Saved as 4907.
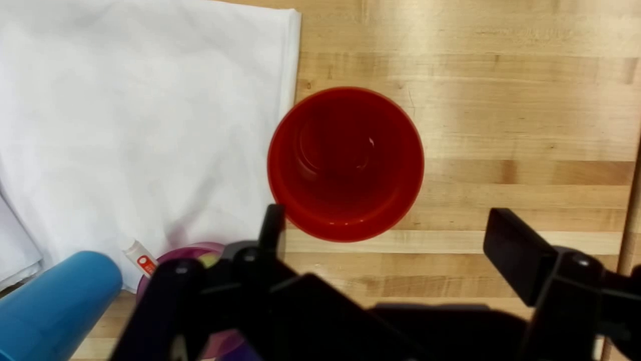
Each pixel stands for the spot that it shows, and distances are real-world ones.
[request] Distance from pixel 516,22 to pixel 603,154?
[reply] 17.1 centimeters
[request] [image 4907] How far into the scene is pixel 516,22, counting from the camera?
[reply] 36.3 centimeters
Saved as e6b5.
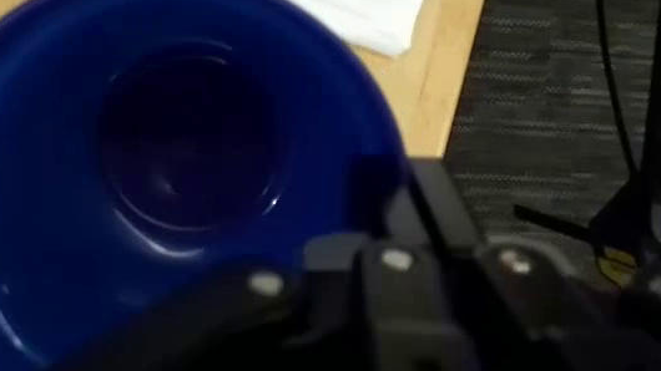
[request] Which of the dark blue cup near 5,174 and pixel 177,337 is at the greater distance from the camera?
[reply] the dark blue cup near 5,174
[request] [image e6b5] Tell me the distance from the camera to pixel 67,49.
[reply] 18.6 centimeters
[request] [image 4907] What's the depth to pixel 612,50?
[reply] 37.1 centimeters
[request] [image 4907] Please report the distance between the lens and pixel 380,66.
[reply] 36.7 centimeters
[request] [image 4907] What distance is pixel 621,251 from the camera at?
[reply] 41.7 centimeters
